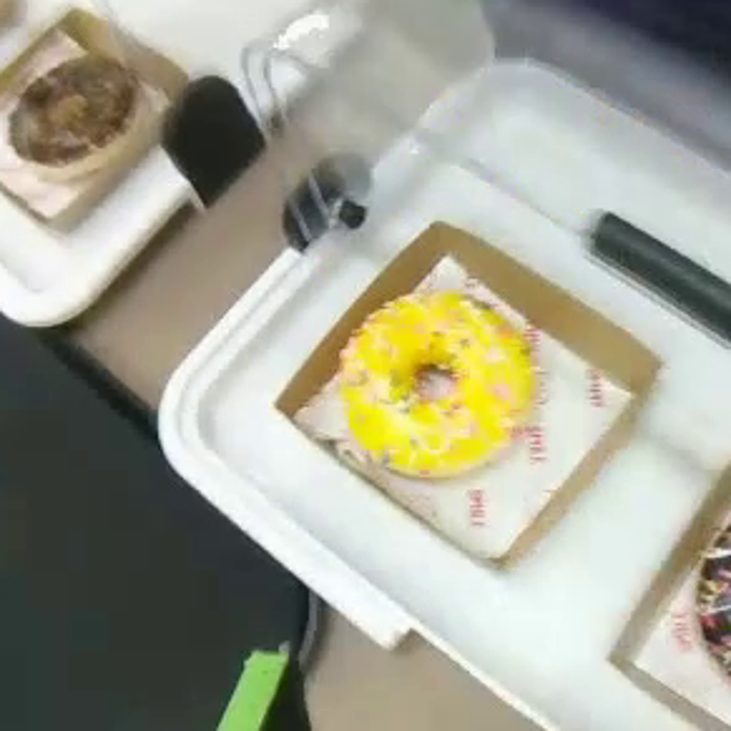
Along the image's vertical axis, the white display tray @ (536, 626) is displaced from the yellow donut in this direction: down.
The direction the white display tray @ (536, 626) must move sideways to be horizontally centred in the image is left.
